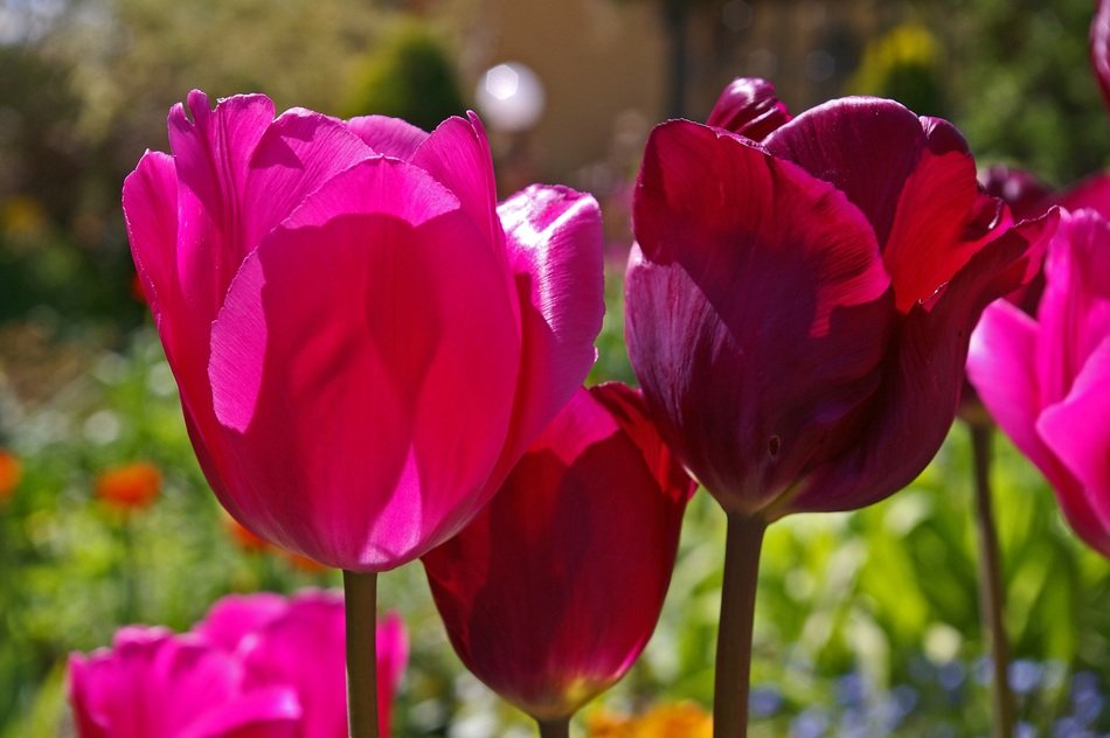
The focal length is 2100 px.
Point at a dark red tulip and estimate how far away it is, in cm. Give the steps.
Position in the image: (812, 298)
Edges: (717, 498), (903, 109)
Span in the image = √((903 − 717)² + (498 − 109)²) = 431 px
Actual span ≈ 6.2 cm
Distance = focal length × actual span / span in the image = 2100 × 6.2 / 431 = 30.2 cm
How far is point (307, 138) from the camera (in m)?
0.302
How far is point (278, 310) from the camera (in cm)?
29.8
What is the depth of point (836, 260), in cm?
29.9
